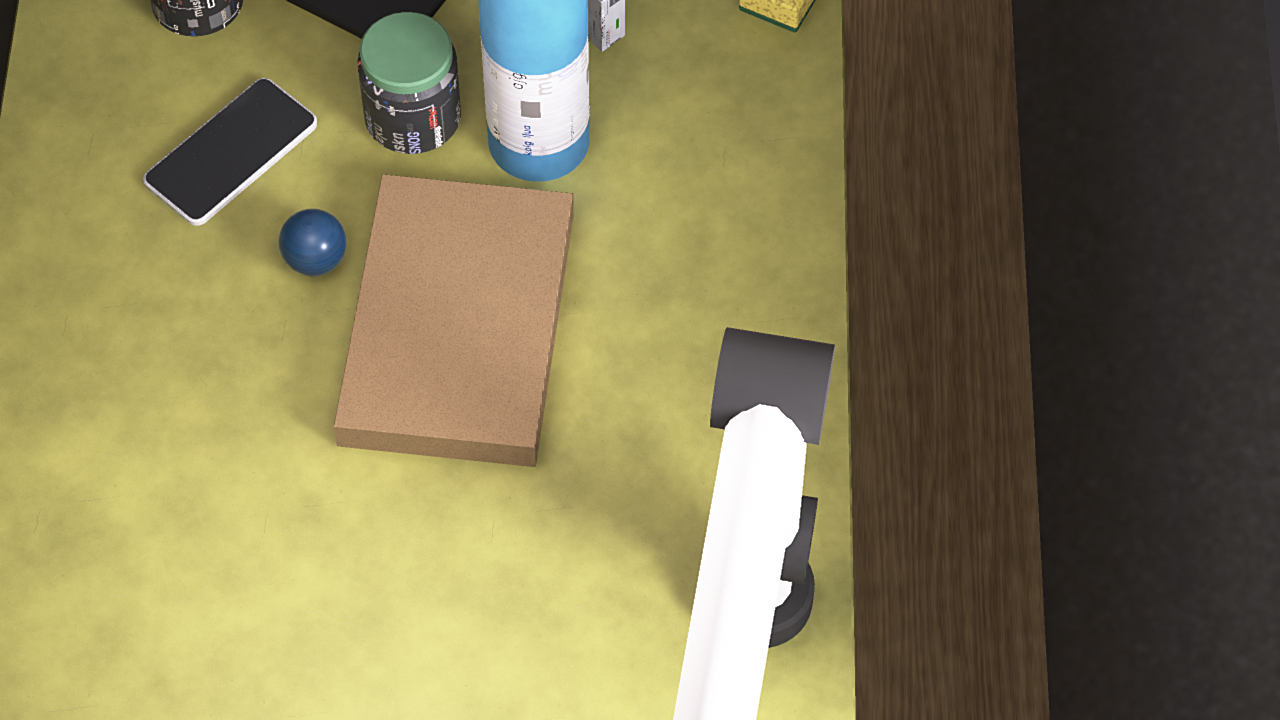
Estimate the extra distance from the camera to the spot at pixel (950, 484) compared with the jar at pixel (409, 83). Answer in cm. Approximately 80 cm
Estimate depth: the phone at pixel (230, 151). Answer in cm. Approximately 247 cm
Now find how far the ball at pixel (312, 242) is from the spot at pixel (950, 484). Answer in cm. Approximately 105 cm
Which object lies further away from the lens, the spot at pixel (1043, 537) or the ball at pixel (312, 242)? The spot at pixel (1043, 537)
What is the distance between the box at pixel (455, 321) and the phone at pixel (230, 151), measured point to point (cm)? Approximately 27 cm
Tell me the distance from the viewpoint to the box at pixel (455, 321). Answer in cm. Approximately 236 cm
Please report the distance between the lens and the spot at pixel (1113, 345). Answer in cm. Approximately 269 cm
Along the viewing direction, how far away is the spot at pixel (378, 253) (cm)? Approximately 239 cm
